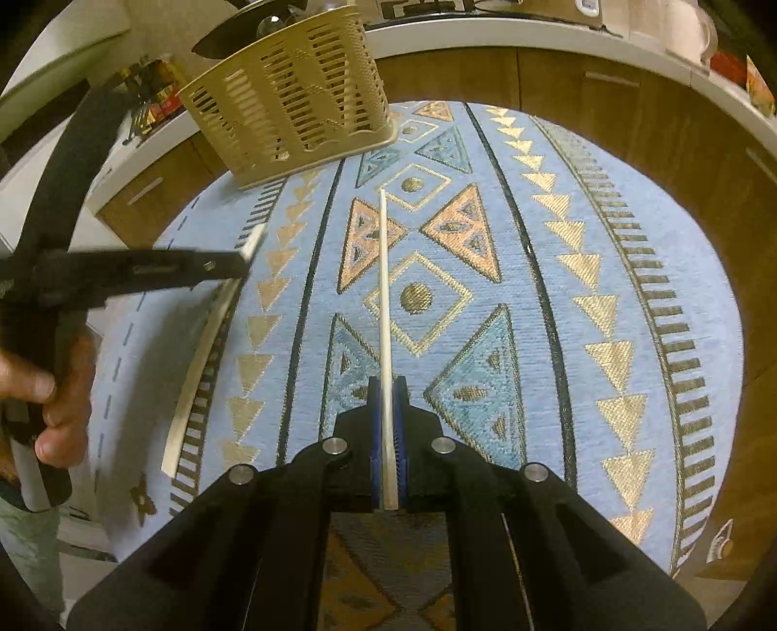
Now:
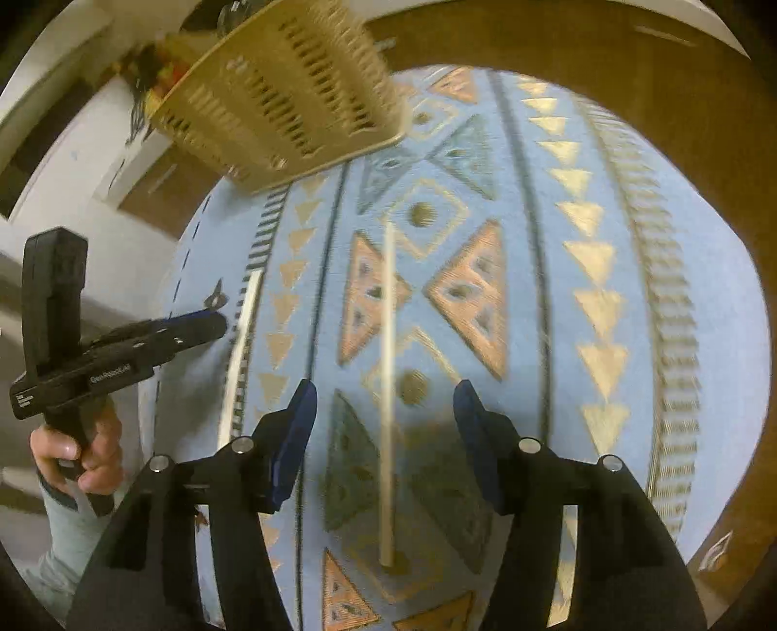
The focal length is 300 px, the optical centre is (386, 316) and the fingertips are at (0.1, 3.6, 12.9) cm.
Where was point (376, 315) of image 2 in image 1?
[374, 250]
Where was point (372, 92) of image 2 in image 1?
[377, 99]
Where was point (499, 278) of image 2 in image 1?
[482, 217]
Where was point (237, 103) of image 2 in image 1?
[263, 91]
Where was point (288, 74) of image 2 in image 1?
[312, 73]
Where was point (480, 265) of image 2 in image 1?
[465, 210]
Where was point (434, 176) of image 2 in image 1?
[421, 162]
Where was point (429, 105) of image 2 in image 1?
[413, 123]
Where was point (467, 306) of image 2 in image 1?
[458, 235]
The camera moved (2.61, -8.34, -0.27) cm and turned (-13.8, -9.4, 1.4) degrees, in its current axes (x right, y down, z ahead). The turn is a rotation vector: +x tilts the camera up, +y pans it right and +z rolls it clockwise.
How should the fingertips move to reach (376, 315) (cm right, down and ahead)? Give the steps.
Same point in image 1: (374, 250)
Lens distortion: small
Without the rotation = (374, 250) rotated by (13.8, 9.4, -1.4) degrees = (422, 167)
Disparity in y = 167 − 315 = -148 px
Pixels from centre = 167 − 316 = -149 px
Depth = (focal length × move down − pixels from centre × move ahead) ÷ disparity = (300 × (-8.34) − (-149) × (-0.27)) ÷ (-148) = (-2502 − 40.23) ÷ (-148) = -2542.23 ÷ (-148) = 17.2 cm
Right of the camera = (x − centre x) × depth ÷ focal length = (376 − 386) × 17.2 ÷ 300 = -0.6 cm
Down from the camera = (y − centre y) × depth ÷ focal length = (315 − 316) × 17.2 ÷ 300 = -0.1 cm
From the fingertips = (right, down, depth) − fingertips = (-0.6, -0.1, 17.2) − (0.1, 3.6, 12.9) = (-0.7, -3.7, 4.3) cm
If I closed now, would that point be between the fingertips? no
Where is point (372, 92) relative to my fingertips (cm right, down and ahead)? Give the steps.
Same point in image 1: (377, 99)
Lens distortion: too large to triangulate
Depth ≈ 16.2 cm
Right of the camera ≈ -0.9 cm
Down from the camera ≈ -15.2 cm
From the fingertips = (right, down, depth) − fingertips = (-0.9, -15.2, 16.2) − (0.1, 3.6, 12.9) = (-1.0, -18.8, 3.3) cm
If I closed now, would that point be between the fingertips? no
